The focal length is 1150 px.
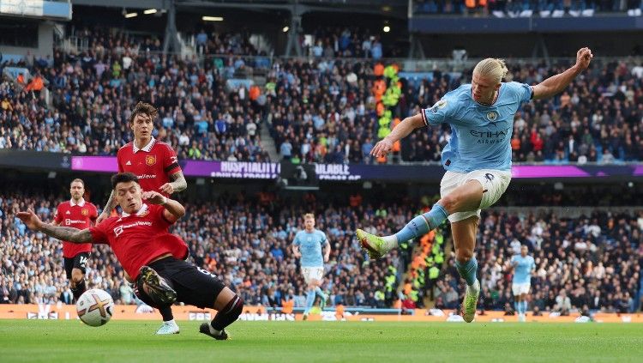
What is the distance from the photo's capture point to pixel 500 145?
14484 mm

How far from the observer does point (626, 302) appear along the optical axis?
39.6 metres

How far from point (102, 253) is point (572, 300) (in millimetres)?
16125

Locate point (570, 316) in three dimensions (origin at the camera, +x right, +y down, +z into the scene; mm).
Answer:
(8148, 4403, 37500)

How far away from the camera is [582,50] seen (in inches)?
549

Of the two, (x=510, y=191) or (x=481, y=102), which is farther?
(x=510, y=191)

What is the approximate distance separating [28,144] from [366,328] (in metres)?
23.3

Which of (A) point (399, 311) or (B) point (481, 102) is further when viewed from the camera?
(A) point (399, 311)

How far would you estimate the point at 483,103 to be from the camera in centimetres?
1410

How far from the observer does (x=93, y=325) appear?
504 inches

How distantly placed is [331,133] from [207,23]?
35.1 ft

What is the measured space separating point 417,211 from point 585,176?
694 centimetres

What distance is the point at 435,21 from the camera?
166ft

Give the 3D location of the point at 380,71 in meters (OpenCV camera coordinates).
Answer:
(2.52, -4.71, 49.19)

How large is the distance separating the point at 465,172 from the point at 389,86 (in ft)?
114

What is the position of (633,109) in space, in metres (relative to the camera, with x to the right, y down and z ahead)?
(12.65, -2.92, 46.41)

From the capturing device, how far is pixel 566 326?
25141 mm

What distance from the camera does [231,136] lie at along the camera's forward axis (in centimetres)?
4566

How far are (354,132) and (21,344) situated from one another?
1364 inches

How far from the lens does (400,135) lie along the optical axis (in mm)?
12883

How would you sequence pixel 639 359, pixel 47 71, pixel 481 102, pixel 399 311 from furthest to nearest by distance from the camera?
1. pixel 47 71
2. pixel 399 311
3. pixel 481 102
4. pixel 639 359

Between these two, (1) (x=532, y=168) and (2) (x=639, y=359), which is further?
(1) (x=532, y=168)

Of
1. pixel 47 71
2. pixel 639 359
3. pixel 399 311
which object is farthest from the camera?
pixel 47 71
